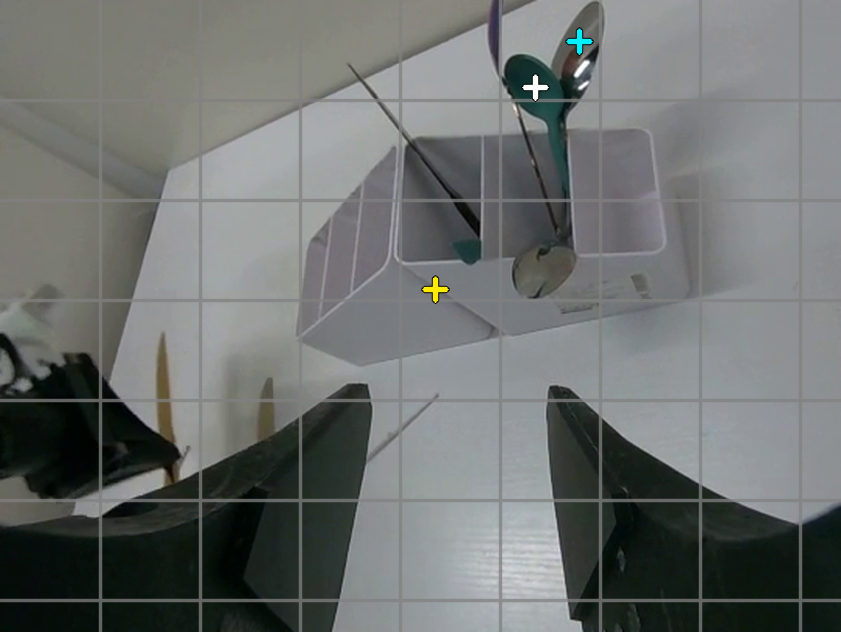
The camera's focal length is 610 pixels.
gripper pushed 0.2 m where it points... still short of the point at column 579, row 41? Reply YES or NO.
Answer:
YES
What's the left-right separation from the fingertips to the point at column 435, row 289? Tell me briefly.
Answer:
Around 0.024 m left.
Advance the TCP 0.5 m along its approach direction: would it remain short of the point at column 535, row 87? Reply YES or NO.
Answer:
NO
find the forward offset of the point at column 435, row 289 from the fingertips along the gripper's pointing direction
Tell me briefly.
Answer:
About 0.187 m.
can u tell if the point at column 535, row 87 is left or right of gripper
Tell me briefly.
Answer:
Easy: right.
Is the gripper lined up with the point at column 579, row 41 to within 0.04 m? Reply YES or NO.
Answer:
NO
